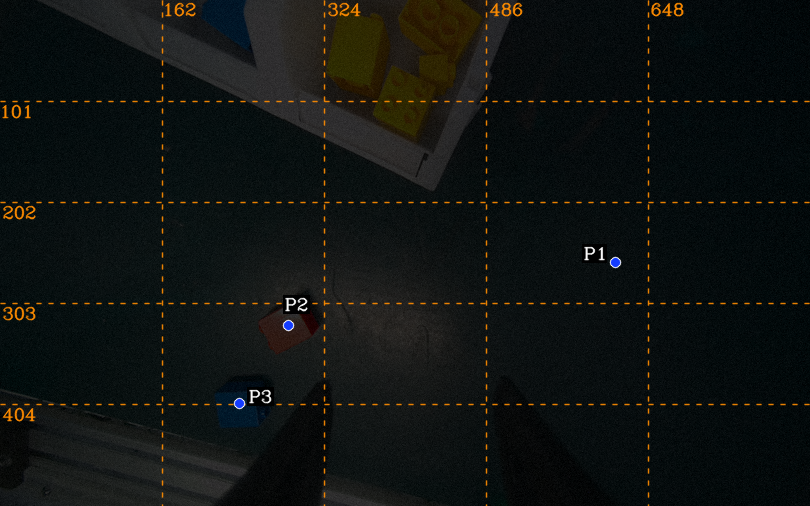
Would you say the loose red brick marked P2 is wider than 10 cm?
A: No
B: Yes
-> A
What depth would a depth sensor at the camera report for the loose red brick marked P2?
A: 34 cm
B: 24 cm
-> B
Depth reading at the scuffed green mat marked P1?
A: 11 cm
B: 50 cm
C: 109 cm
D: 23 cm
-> D
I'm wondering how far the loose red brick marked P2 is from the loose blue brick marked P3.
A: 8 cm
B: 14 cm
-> A
